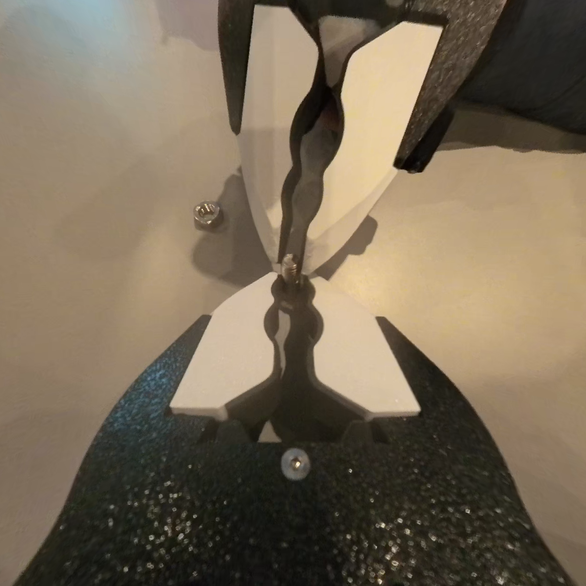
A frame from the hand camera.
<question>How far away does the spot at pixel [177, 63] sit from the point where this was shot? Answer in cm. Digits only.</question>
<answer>20.8</answer>
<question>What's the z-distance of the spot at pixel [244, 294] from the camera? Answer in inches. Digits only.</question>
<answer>4.2</answer>
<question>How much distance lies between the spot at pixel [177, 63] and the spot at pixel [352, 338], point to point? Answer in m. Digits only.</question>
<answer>0.271</answer>
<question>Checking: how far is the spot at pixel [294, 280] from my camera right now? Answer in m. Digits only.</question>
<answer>0.128</answer>
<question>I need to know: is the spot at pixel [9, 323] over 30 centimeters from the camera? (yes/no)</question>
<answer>no</answer>
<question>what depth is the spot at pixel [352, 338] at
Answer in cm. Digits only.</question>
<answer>8.6</answer>
